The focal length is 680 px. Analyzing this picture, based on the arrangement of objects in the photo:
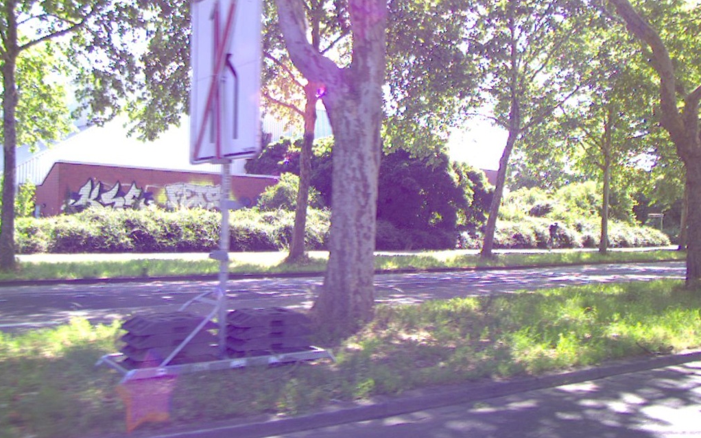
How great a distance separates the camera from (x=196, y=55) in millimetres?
6421

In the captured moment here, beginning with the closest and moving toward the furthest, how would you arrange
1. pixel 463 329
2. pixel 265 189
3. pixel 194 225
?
pixel 463 329
pixel 194 225
pixel 265 189

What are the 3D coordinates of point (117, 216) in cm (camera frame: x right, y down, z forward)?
(-984, -13, 2743)

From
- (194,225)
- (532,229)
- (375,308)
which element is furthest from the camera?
(532,229)

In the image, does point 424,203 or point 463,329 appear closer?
point 463,329

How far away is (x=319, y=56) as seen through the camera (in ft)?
27.6

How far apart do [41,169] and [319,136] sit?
18353 millimetres

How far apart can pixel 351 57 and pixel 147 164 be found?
28066mm

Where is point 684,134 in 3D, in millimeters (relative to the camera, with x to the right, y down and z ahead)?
(6810, -1689, 15257)

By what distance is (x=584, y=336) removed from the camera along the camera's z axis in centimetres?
798

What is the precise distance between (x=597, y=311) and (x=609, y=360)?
2.80 m

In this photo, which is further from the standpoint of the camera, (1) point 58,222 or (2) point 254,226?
(2) point 254,226

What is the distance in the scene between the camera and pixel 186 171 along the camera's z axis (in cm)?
3634

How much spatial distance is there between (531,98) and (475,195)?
10527 millimetres

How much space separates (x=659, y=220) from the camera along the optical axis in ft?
224

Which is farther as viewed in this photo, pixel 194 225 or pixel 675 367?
pixel 194 225

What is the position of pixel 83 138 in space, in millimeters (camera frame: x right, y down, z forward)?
(-15088, -4374, 36488)

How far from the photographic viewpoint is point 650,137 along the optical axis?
42436 mm

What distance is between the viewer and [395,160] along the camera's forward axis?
128 ft

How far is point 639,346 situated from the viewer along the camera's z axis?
8.24 metres

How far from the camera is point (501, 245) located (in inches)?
1450

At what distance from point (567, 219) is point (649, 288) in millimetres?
40250

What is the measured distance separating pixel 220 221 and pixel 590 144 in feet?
90.7
